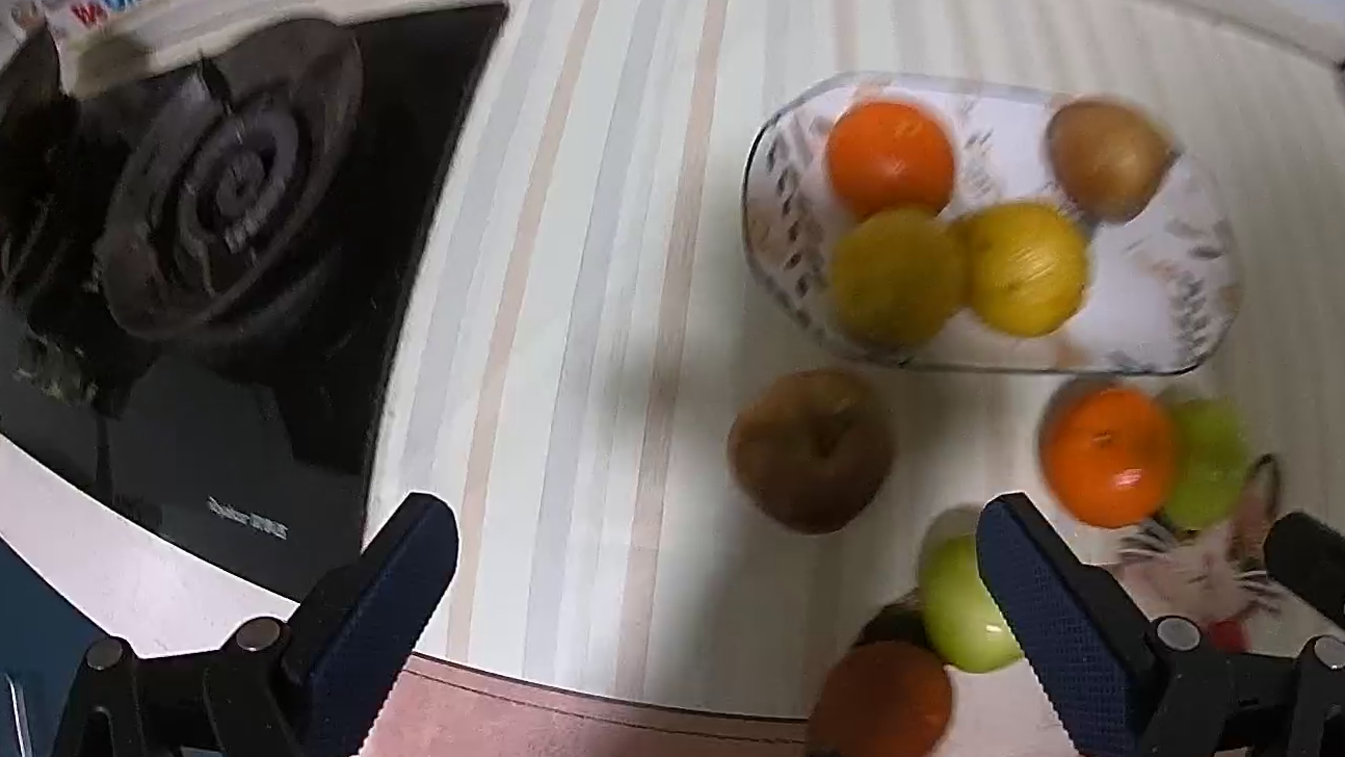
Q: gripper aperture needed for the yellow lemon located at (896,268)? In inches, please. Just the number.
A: 2.3
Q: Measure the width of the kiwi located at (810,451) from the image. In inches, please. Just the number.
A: 2.4
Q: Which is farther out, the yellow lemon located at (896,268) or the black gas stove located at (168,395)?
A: black gas stove
